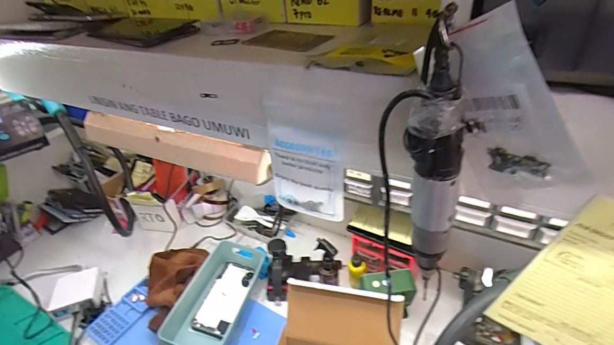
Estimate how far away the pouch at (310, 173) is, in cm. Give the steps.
Opposite edges: (308, 130), (308, 215)
True size parallel to the image plane ~ 8.4 cm
Size in the image = 215 - 130 = 85 px
Focal length ~ 350 px
Depth = focal length * true size / size in the image = 350 * 8.4 / 85 = 34.6 cm
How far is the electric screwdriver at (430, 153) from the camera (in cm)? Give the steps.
Opposite edges: (444, 8), (426, 271)
True size parallel to the image plane ~ 19.4 cm
Size in the image = sqrt((444 - 426)**2 + (271 - 8)**2) = 264 px
Depth = focal length * true size / size in the image = 350 * 19.4 / 264 = 25.7 cm
